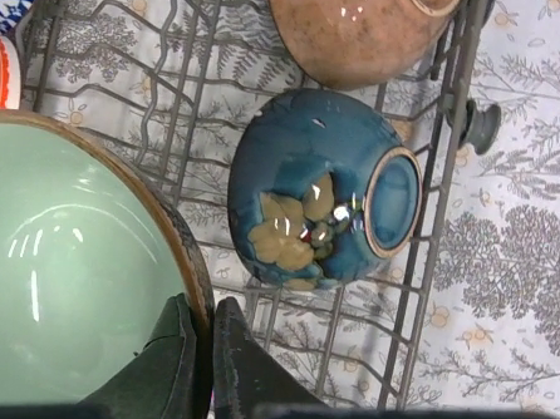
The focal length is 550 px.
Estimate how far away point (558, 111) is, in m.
0.377
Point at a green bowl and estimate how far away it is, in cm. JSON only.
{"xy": [35, 255], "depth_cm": 18.8}
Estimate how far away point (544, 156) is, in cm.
37.7
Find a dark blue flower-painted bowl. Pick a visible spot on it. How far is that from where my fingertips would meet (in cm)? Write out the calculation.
Where the fingertips would meet: pixel (205, 310), depth: about 14.9 cm
Dark blue flower-painted bowl: pixel (323, 173), depth: about 27.2 cm
Forward = object depth - fingertip depth = 27.2 - 14.9 = 12.3 cm
Right of the fingertips: about 5.8 cm
Down from the fingertips: about -5.3 cm
Distance = sqrt(forward^2 + right^2 + down^2) = sqrt(12.3^2 + 5.8^2 + (-5.3)^2) = 14.6 cm
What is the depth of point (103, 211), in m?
0.176
